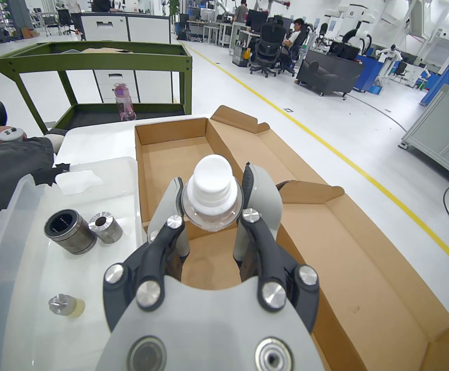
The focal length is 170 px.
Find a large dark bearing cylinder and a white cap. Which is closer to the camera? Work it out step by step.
Large dark bearing cylinder: pixel (64, 233), depth ~ 24.2 cm
White cap: pixel (212, 184), depth ~ 8.8 cm
Depths: 8.8 < 24.2
Answer: white cap
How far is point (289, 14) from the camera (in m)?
4.134
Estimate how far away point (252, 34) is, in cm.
367.8
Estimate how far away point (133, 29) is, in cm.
146.1
